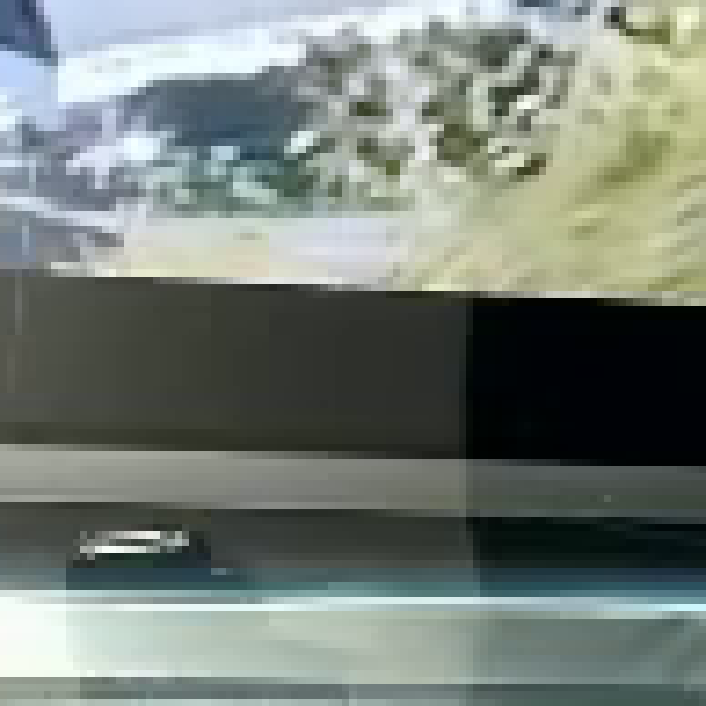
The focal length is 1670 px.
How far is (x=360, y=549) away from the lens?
489 millimetres

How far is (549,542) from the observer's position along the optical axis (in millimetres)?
496

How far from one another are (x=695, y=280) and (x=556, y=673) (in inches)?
10.87

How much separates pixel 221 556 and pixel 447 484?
70 mm

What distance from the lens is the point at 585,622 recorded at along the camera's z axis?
1.606 ft

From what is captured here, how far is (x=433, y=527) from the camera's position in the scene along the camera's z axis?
0.492 m

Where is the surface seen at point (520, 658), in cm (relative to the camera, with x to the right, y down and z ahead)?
(5.0, 9.0, 49.0)

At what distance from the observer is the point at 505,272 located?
0.755 feet

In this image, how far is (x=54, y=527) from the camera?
18.85 inches

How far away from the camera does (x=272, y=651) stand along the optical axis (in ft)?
1.579

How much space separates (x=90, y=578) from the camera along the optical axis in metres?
0.477

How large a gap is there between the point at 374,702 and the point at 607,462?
0.099 meters

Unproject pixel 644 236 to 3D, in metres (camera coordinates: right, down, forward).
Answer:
(0.039, -0.015, 0.226)

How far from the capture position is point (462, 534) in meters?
0.493

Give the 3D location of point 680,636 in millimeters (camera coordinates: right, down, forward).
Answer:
(98, 85, 494)
